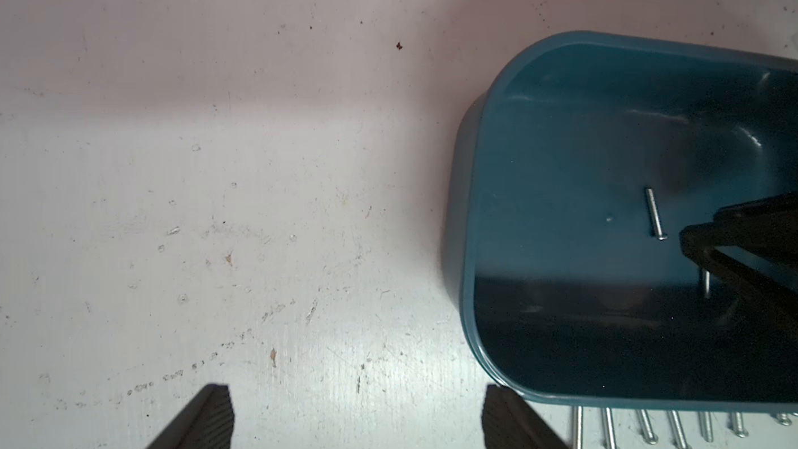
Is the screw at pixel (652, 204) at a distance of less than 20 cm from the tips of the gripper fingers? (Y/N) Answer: N.
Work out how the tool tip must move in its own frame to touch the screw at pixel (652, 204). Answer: Right: 19.5 cm / down: 2.9 cm / forward: 15.4 cm.
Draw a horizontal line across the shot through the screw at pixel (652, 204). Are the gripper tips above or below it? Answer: Below.
